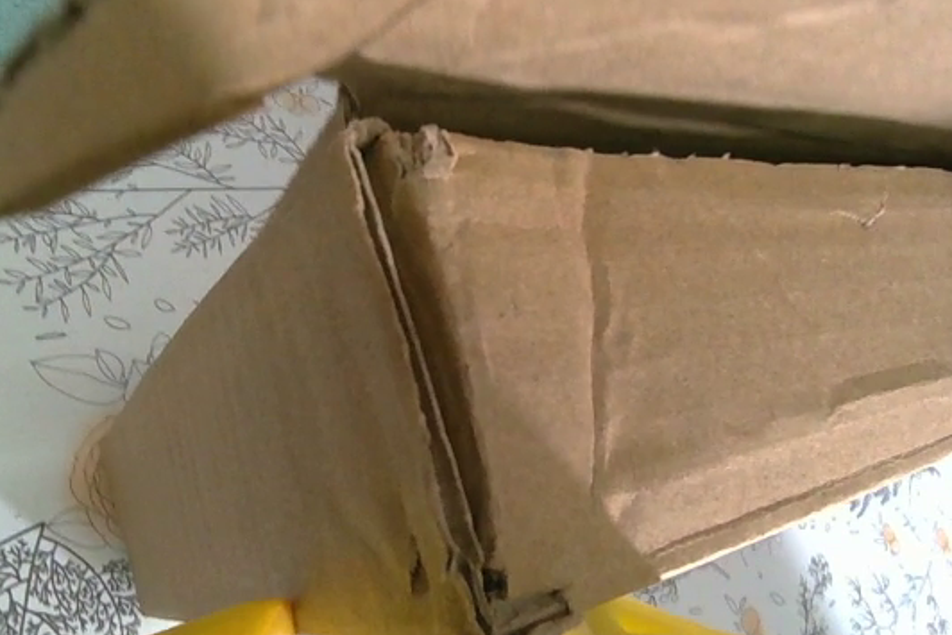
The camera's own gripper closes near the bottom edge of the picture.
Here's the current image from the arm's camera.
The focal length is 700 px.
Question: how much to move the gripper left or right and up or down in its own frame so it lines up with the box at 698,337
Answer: right by 0.033m; up by 0.039m

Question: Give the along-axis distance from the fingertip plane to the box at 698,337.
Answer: 0.009m

